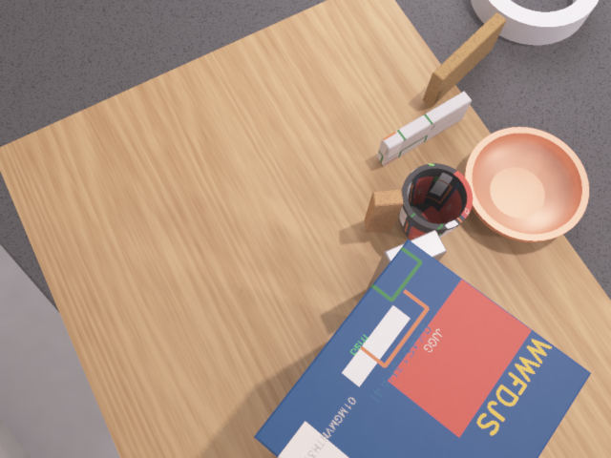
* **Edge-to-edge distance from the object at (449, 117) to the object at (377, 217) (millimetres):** 42
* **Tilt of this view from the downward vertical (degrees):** 19
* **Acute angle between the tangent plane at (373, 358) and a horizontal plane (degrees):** 0
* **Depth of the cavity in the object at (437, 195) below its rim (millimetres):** 50
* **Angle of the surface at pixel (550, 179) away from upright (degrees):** 65
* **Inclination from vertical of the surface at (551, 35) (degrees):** 0
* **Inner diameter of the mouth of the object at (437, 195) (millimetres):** 40
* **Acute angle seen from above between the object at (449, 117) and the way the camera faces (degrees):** 56
